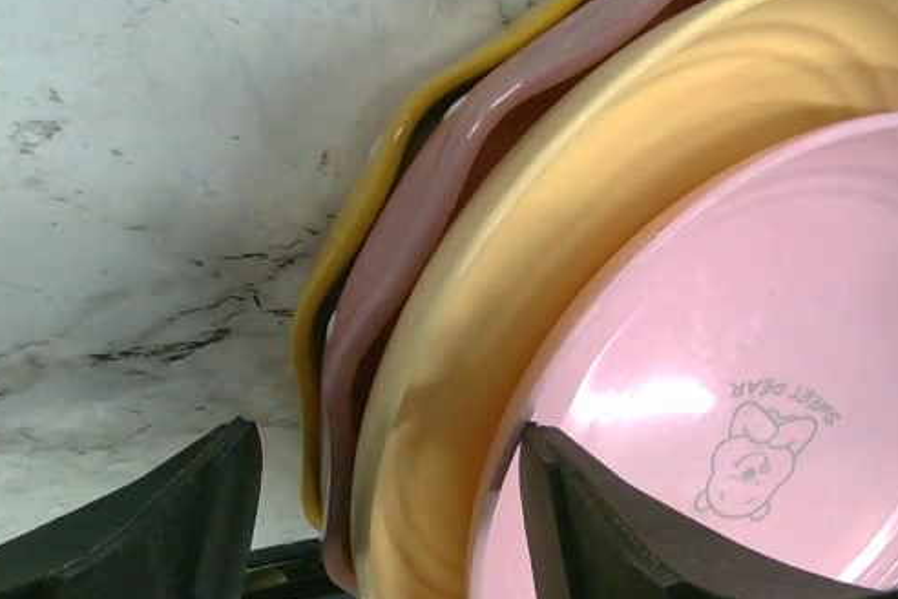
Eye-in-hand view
left or right from the jaws to the pink plate seen at (x=776, y=362): Right.
the pink plate seen at (x=776, y=362) forward separation from the fingertips along the tool axis: 4.0 centimetres.
